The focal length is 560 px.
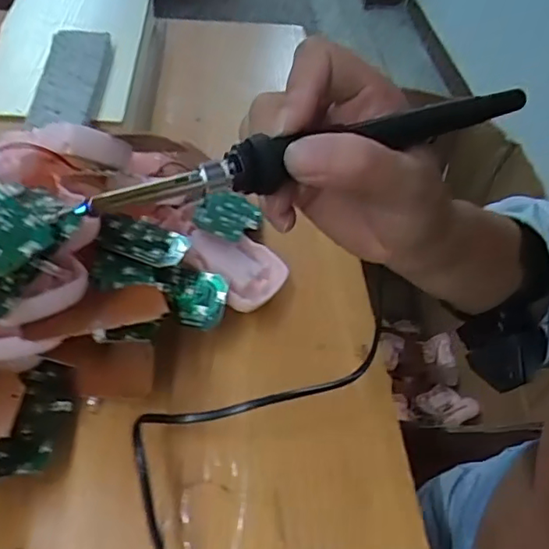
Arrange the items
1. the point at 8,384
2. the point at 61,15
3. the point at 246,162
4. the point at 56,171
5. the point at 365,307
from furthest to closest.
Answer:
the point at 61,15
the point at 365,307
the point at 56,171
the point at 8,384
the point at 246,162

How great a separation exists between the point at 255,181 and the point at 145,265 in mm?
145

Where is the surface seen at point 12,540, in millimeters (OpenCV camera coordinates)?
(-133, 136, 288)

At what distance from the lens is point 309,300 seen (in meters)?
0.403

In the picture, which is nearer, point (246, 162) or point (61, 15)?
point (246, 162)

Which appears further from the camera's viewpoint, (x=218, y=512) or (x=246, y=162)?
(x=218, y=512)

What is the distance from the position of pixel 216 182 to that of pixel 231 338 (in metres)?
0.184

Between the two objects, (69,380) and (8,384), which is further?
(69,380)

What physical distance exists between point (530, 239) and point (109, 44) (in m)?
0.396

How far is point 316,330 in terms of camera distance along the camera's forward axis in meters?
0.394

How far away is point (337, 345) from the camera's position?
388 mm

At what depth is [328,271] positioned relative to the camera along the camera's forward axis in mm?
406

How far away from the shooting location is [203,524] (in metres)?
0.305

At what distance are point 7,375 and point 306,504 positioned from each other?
0.176 m

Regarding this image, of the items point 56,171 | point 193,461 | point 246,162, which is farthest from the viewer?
point 56,171

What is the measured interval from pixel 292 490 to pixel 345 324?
0.396ft

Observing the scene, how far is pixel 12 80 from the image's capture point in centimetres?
51.1

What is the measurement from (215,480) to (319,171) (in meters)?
0.195

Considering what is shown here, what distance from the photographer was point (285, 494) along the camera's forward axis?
0.320 meters

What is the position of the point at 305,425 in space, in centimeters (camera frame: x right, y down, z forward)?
(1.9, 9.2, 34.5)

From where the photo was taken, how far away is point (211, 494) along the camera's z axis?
0.314 metres

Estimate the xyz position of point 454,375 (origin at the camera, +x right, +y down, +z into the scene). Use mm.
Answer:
(361, 203, 1133)

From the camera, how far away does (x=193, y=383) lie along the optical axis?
1.164ft
